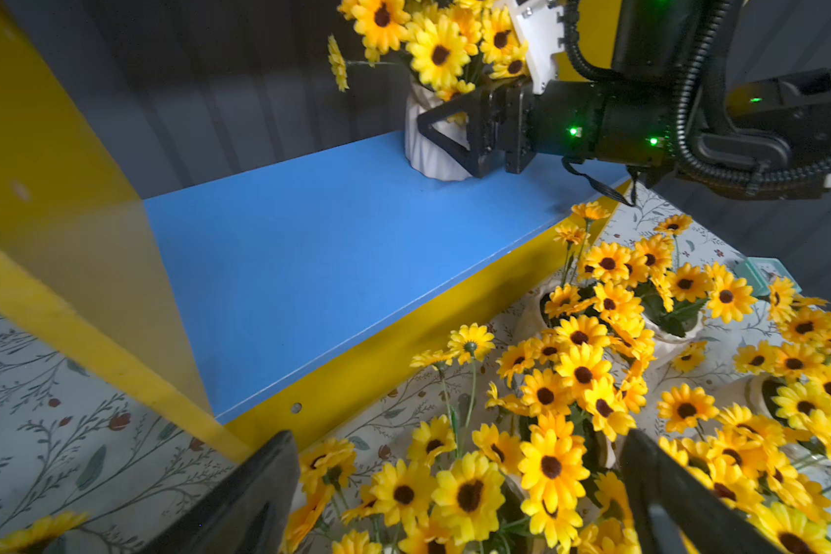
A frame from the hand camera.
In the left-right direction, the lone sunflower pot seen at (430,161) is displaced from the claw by 3 cm to the left.
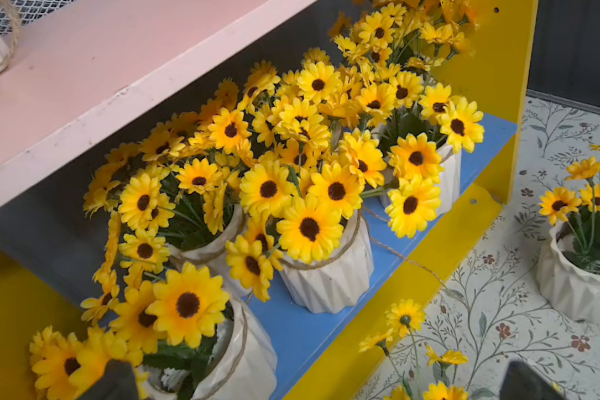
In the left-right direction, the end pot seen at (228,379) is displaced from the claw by 6 cm to the left.
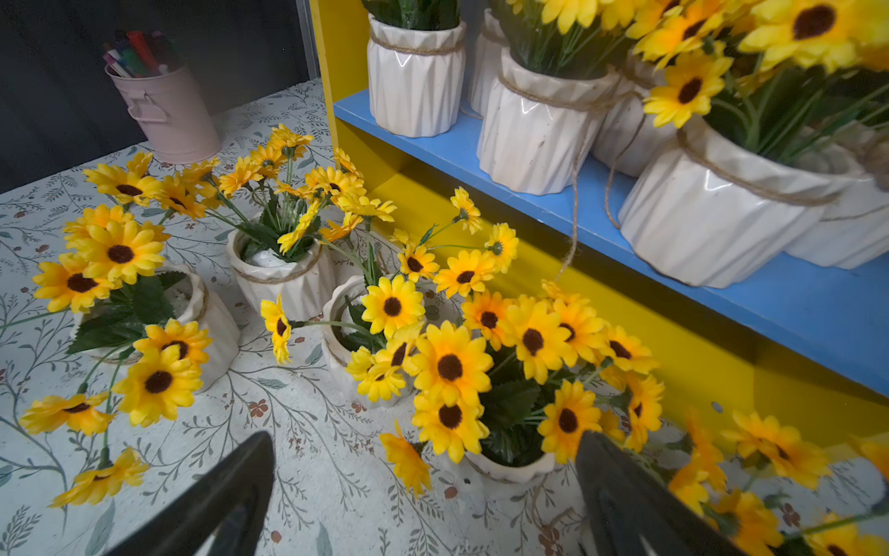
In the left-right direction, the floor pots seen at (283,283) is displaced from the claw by 14 cm to the left.
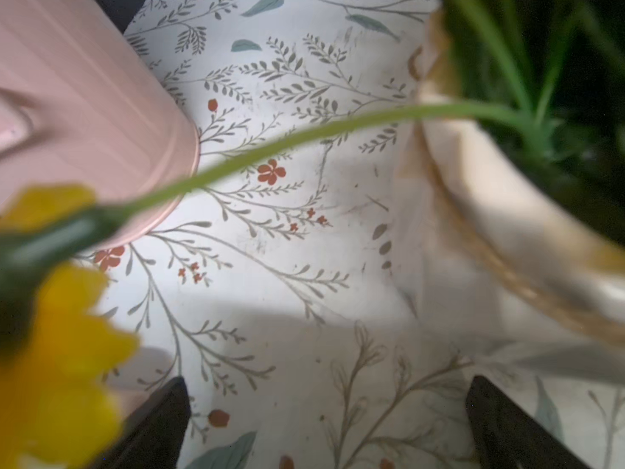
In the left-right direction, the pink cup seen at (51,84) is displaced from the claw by 9 cm to the left.
